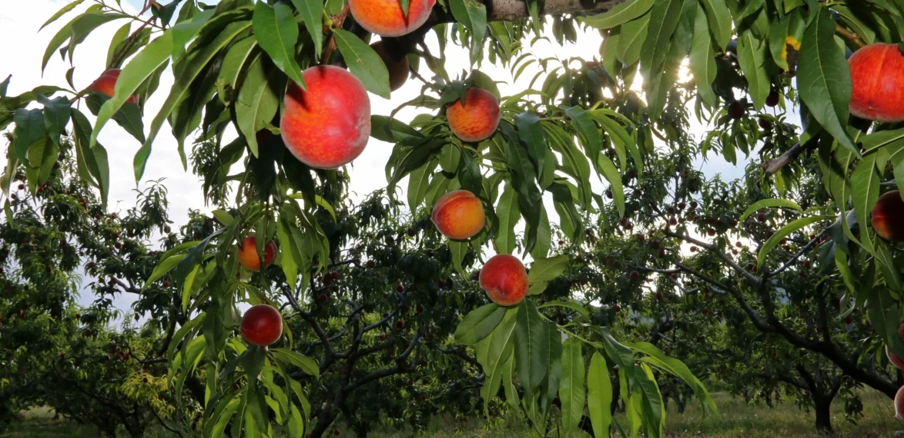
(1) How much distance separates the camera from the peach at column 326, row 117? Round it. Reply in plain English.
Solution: It's 23 inches away.
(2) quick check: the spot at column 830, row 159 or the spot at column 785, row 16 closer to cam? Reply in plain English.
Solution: Going with the spot at column 785, row 16.
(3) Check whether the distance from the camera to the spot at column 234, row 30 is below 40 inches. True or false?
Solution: true
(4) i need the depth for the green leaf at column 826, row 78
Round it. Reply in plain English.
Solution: About 22 inches from the camera.
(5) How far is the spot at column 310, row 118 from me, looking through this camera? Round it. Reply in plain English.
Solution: Roughly 23 inches from the viewpoint.
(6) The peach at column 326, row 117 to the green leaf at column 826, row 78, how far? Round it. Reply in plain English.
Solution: Around 15 inches.
